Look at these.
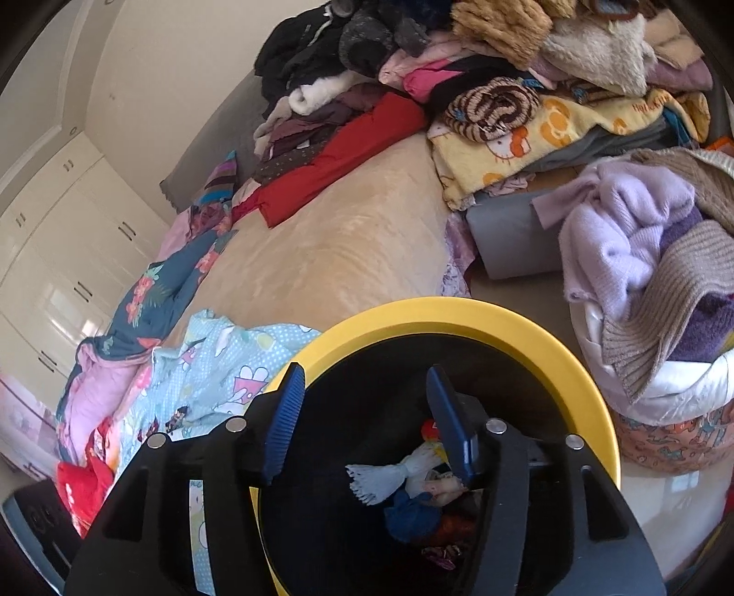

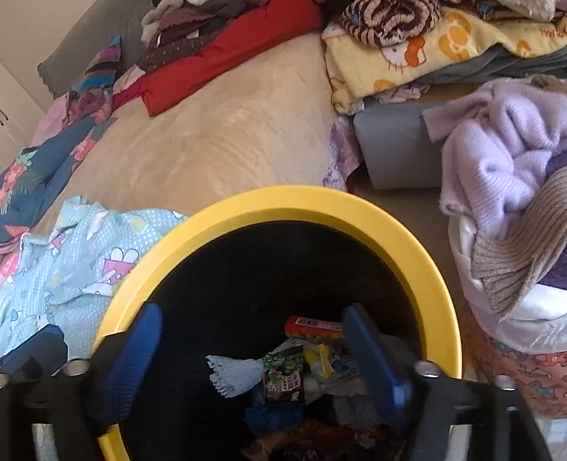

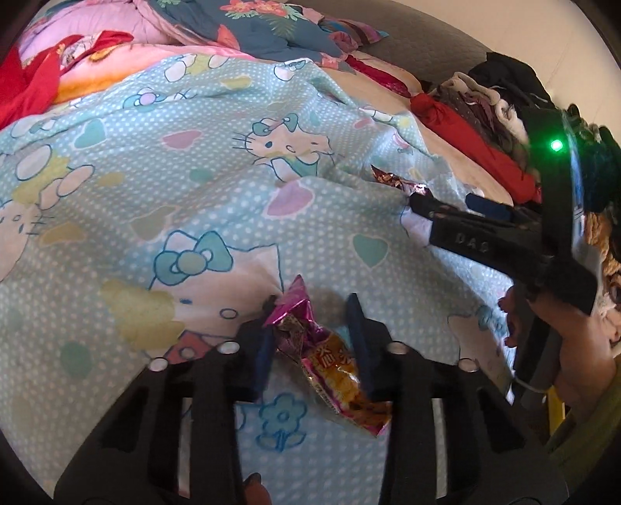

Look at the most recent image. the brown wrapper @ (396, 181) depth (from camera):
21.5 centimeters.
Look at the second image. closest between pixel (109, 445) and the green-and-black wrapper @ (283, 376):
Pixel (109, 445).
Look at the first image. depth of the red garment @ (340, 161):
61.4 centimeters.
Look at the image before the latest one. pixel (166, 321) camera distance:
26.1 centimeters.
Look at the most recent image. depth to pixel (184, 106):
17.7 centimeters.
